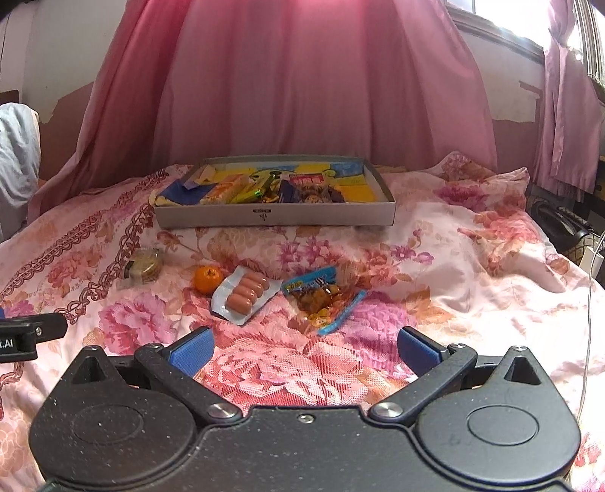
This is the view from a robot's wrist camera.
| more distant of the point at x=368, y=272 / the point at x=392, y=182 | The point at x=392, y=182. |
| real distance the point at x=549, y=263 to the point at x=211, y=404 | 47.1 cm. |
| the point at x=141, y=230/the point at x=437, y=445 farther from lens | The point at x=141, y=230. |
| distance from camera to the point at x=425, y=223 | 39.1 cm. |
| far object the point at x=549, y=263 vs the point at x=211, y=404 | The point at x=549, y=263. |
